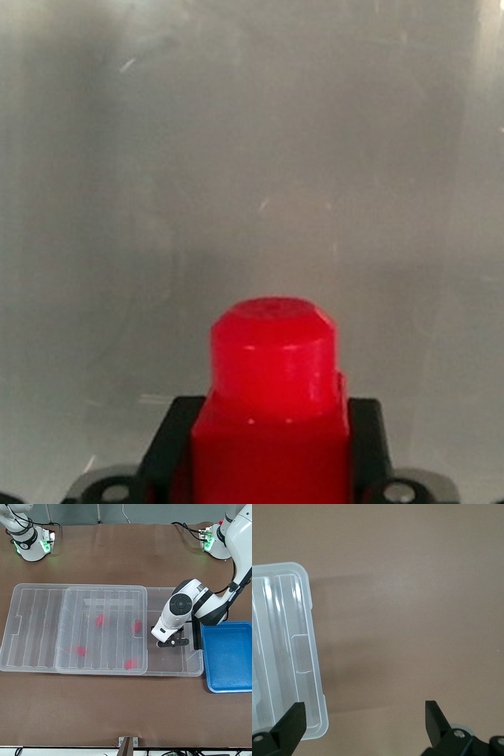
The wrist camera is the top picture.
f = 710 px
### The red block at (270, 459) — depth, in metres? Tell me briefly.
In camera coordinates, the red block at (270, 459) has a depth of 0.140 m.

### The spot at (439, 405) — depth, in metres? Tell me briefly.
In camera coordinates, the spot at (439, 405) has a depth of 0.212 m.

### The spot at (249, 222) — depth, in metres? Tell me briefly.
In camera coordinates, the spot at (249, 222) has a depth of 0.201 m.

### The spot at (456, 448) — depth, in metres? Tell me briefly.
In camera coordinates, the spot at (456, 448) has a depth of 0.216 m.

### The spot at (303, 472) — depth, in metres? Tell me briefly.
In camera coordinates, the spot at (303, 472) has a depth of 0.140 m.

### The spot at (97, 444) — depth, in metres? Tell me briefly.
In camera coordinates, the spot at (97, 444) has a depth of 0.229 m.

